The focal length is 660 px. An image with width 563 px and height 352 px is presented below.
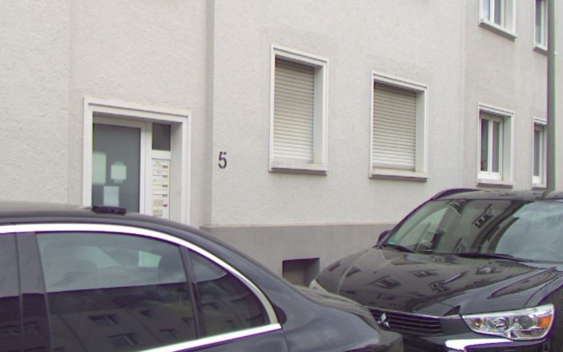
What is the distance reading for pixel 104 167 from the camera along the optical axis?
7.01 metres

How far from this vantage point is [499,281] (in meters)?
4.32

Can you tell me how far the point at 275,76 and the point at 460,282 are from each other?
197 inches

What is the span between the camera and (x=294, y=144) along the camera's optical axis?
31.0 feet

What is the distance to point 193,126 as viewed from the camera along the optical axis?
309 inches

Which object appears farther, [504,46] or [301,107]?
[504,46]

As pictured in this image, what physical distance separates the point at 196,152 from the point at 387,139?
4419 mm

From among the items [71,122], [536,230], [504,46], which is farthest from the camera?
[504,46]

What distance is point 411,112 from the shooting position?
12097 mm

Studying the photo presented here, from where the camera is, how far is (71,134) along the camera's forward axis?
6504mm

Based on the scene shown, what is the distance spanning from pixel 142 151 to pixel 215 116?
3.43 feet

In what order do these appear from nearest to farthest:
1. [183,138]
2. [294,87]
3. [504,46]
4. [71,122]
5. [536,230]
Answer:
[71,122] → [536,230] → [183,138] → [294,87] → [504,46]

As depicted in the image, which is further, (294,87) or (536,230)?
(294,87)

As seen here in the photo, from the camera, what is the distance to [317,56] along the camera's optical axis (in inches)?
379

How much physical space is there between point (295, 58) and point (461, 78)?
471 centimetres

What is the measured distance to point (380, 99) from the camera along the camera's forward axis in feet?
36.9

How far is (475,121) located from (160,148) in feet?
26.2

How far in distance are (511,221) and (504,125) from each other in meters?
8.98

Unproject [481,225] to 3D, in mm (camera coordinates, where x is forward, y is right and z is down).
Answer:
(6563, 1784, 443)

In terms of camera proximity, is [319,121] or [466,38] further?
[466,38]

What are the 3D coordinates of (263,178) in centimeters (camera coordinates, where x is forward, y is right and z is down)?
(867, -26, 4)

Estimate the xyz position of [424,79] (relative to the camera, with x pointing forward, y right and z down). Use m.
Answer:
(12.05, 2.35, -1.57)

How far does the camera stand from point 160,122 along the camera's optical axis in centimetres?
775
